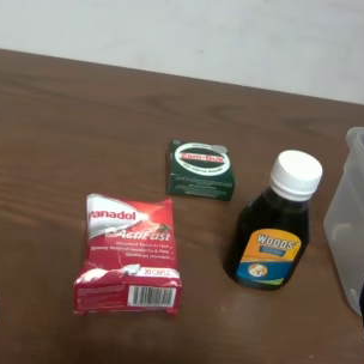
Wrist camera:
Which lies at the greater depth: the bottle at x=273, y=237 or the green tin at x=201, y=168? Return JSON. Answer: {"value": "green tin"}
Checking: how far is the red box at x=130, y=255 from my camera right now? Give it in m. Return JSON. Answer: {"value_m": 0.259}
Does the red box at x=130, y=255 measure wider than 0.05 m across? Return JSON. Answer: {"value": true}
